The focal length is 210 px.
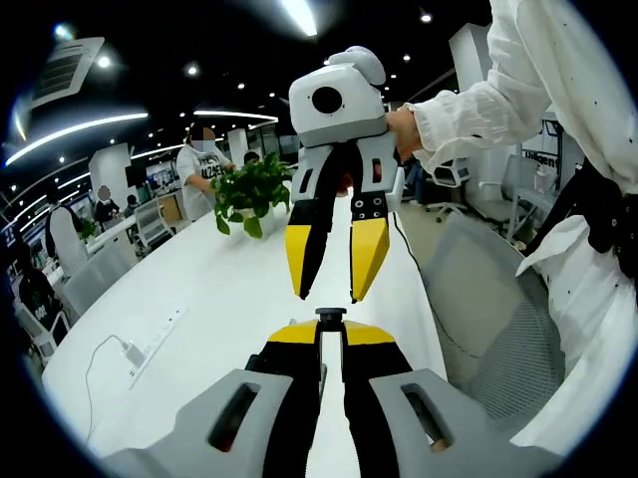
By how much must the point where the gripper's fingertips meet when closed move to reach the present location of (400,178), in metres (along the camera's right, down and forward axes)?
(0.050, -0.098, 0.025)

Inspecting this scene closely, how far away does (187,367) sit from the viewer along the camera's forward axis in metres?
0.28

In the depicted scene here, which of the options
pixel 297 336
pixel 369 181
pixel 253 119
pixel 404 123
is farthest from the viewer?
pixel 253 119

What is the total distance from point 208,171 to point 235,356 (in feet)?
4.83

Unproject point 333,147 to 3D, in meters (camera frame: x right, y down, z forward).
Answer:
(0.006, -0.074, 0.173)

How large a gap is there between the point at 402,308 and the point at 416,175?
2425mm

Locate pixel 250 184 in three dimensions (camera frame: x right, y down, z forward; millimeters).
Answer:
(-263, -170, 689)

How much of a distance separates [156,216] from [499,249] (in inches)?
141.67

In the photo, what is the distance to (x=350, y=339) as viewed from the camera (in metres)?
0.09

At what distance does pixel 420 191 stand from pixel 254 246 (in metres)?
2.26

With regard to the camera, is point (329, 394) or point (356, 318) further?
point (356, 318)

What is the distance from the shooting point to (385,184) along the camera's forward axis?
138 millimetres

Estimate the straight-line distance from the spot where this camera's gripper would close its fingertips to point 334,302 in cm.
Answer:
32.7

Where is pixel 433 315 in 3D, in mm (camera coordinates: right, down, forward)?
(207, 158, 347)

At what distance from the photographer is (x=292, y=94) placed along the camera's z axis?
137 millimetres

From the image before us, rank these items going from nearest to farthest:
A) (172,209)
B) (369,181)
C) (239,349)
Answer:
(369,181), (239,349), (172,209)

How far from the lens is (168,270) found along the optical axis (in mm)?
644

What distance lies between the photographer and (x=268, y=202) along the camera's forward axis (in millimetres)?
729

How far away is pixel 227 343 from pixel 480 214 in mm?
2315

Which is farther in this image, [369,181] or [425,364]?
[425,364]

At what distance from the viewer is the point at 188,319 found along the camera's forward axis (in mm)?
407

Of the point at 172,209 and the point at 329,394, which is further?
the point at 172,209

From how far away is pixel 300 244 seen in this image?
143 mm

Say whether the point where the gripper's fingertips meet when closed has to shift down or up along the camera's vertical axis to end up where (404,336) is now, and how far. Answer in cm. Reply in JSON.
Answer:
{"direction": "down", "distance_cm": 12.0}

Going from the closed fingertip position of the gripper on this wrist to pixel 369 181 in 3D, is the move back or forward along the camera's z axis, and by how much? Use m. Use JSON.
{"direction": "forward", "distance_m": 0.028}

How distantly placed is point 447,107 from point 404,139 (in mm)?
86

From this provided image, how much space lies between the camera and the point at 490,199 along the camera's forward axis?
1.57 metres
